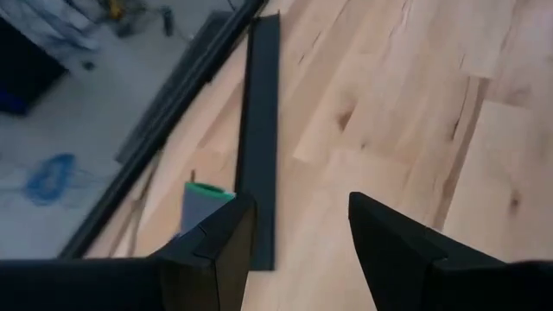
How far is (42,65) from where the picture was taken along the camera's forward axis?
1931mm

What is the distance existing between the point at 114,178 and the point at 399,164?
361mm

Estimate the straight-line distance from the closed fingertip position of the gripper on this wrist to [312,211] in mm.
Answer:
206

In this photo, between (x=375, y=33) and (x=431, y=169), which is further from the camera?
(x=375, y=33)

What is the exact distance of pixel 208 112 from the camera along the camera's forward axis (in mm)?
409

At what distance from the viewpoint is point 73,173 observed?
1.611m

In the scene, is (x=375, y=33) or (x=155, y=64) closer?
(x=375, y=33)

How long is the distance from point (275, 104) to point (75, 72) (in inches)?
91.36

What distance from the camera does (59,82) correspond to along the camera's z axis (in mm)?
2048

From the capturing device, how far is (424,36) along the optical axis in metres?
0.377

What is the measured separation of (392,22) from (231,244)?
434 millimetres

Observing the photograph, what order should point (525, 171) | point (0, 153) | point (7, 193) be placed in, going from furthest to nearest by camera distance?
1. point (0, 153)
2. point (7, 193)
3. point (525, 171)

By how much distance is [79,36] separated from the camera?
2.141 metres

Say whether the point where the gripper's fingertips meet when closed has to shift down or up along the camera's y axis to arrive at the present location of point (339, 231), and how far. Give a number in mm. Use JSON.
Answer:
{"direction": "down", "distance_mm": 58}

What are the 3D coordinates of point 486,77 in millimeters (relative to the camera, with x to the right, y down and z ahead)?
(248, -97, 330)

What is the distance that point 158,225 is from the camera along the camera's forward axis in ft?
1.144

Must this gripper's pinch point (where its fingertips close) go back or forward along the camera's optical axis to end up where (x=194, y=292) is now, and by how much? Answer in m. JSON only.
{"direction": "back", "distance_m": 0.060}

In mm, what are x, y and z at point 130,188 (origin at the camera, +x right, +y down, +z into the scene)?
(-203, 41, 380)

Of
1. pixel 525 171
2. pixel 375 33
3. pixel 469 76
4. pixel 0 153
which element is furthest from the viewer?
pixel 0 153

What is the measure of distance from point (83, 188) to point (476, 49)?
71.40 inches

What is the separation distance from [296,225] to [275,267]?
0.050 m

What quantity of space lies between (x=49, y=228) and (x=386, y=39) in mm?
1834

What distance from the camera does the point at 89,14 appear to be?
231.1cm

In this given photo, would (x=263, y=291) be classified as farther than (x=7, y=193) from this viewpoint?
No

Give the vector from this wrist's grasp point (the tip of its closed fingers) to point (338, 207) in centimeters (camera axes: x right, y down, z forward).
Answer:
(5.5, 3.5, 19.5)

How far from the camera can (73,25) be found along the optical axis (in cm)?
223.9

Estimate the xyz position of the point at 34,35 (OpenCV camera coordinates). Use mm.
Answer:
(-1835, -924, 2086)
